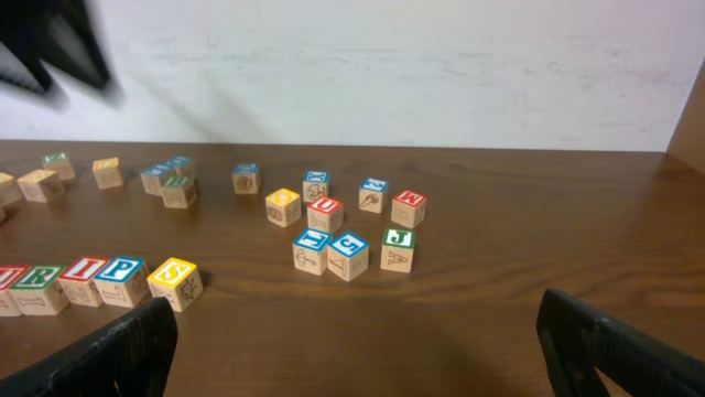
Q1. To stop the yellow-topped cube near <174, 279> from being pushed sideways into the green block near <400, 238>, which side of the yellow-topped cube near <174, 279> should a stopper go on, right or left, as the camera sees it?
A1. Right

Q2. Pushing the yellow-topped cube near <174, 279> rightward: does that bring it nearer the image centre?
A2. Yes

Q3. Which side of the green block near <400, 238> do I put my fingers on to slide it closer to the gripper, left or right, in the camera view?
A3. Right

